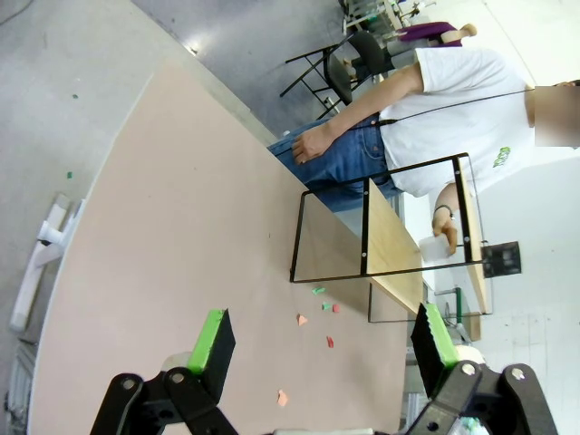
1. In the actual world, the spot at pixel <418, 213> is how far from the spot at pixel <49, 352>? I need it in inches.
Roughly 66.8 in.
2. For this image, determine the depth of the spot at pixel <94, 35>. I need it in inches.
The camera is 46.8 in from the spot at pixel <94, 35>.
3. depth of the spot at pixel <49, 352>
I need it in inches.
The depth is 10.2 in.
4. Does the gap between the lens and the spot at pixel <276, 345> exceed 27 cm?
yes
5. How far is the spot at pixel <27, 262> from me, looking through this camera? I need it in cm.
Roughly 87.1 cm from the viewpoint.
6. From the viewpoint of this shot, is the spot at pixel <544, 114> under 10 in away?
no
